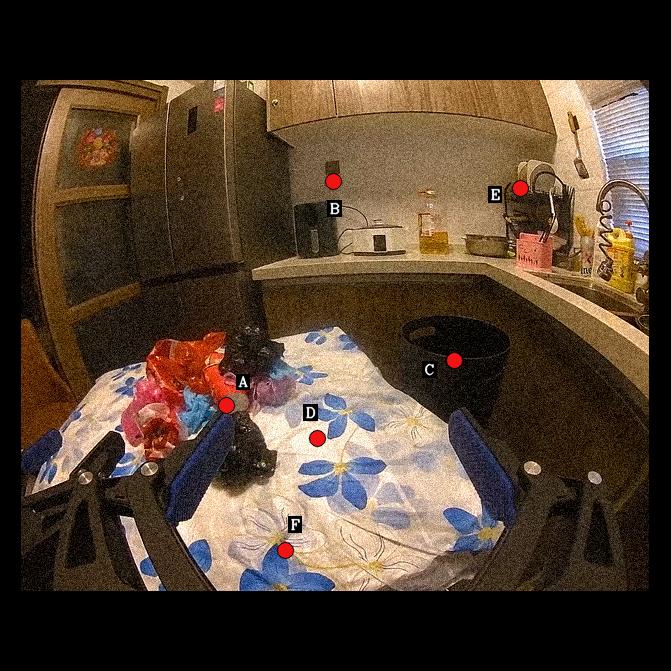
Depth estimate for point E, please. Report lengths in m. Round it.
Roughly 0.94 meters
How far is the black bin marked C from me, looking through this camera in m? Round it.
Roughly 0.38 meters
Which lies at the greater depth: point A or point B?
Point B
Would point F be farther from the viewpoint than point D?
No
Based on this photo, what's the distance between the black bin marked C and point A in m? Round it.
Roughly 0.36 meters
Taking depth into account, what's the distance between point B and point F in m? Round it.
Roughly 1.65 meters
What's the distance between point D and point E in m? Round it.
Roughly 1.45 meters
